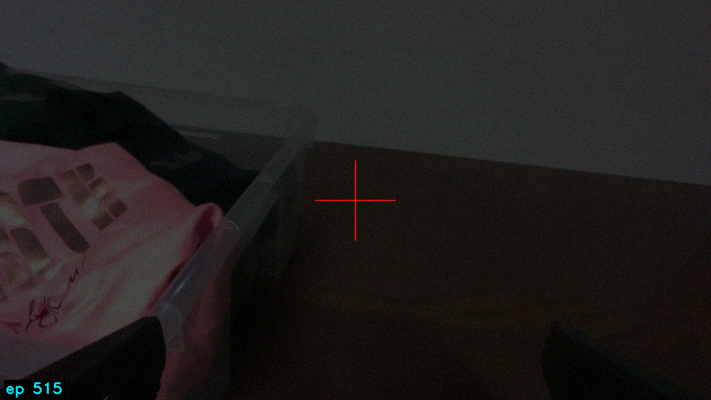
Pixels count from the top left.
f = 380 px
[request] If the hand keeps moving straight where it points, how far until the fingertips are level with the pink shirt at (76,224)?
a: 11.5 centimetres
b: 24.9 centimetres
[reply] a: 11.5 centimetres
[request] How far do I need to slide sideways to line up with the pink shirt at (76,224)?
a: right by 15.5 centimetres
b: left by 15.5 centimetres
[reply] b: left by 15.5 centimetres
